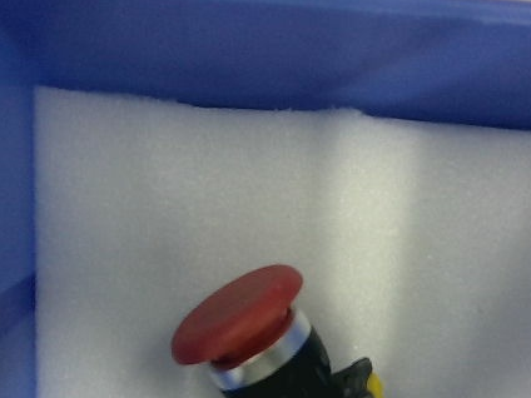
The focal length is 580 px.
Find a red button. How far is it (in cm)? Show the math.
Location: (247, 316)
Edges: (176, 358), (300, 284)
Size in pixels = √((300 - 176)² + (358 - 284)²) = 144 px
Real size ≈ 3.8 cm
Distance = focal length × real size / size in pixels = 580 × 3.8 / 144 = 15.3 cm
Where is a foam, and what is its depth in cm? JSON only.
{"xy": [452, 248], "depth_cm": 17.1}
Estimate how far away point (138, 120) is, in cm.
16.0
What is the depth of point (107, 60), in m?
0.146
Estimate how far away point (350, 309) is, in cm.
17.4
